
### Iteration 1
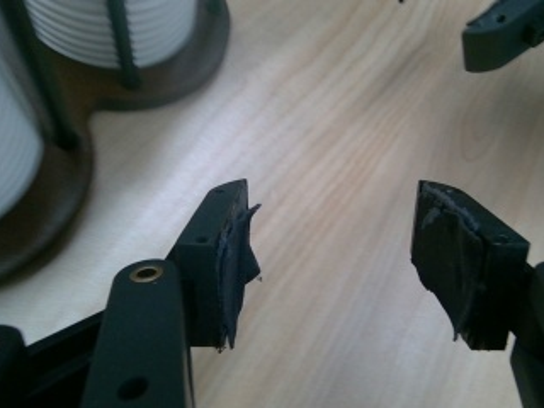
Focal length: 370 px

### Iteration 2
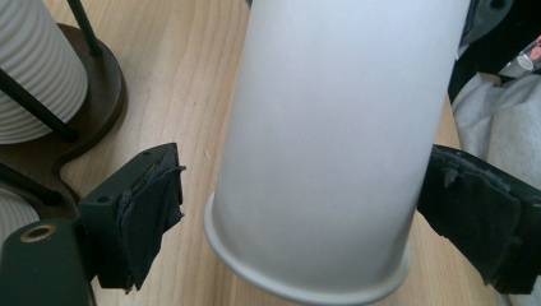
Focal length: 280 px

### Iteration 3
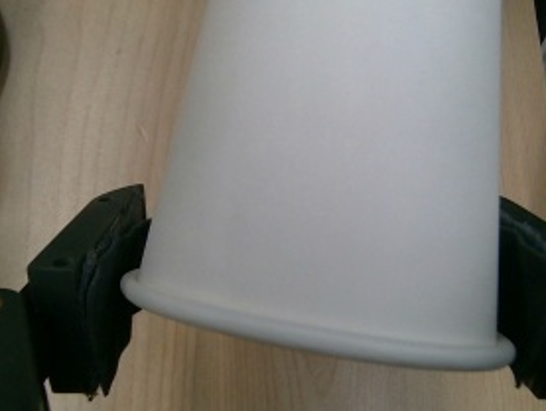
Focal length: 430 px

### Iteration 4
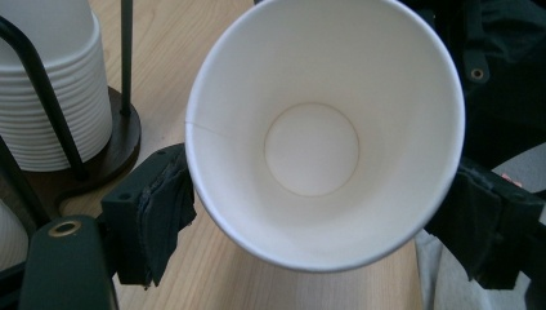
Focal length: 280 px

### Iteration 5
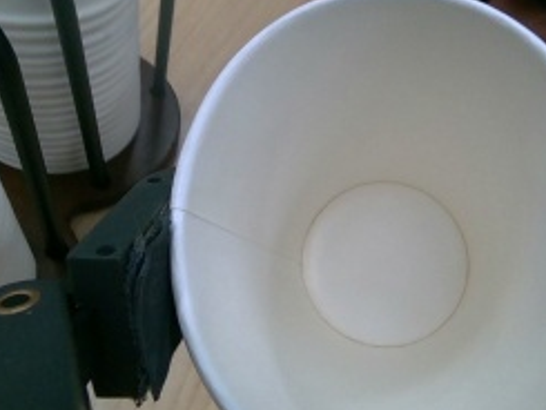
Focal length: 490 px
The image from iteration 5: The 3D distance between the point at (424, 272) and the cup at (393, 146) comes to 3 cm.
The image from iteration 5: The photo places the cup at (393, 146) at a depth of 11 cm.
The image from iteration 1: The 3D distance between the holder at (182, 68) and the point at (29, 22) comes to 8 cm.
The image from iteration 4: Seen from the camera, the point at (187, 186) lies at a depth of 9 cm.
